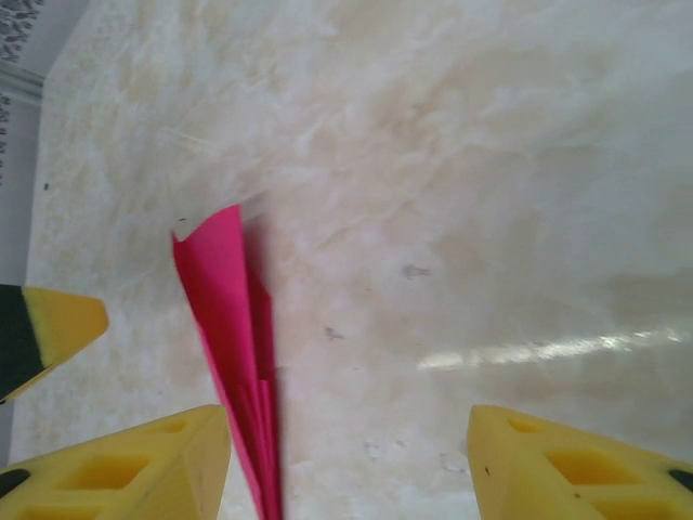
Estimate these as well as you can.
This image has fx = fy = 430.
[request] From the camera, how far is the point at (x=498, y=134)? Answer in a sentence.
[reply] The point at (x=498, y=134) sits about 0.162 metres away.
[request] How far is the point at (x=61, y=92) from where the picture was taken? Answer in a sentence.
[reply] That's 0.597 metres.
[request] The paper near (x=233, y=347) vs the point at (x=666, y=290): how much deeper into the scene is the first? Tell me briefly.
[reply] About 0.112 metres further away.
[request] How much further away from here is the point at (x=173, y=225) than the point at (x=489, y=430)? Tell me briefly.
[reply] Just about 0.242 metres.
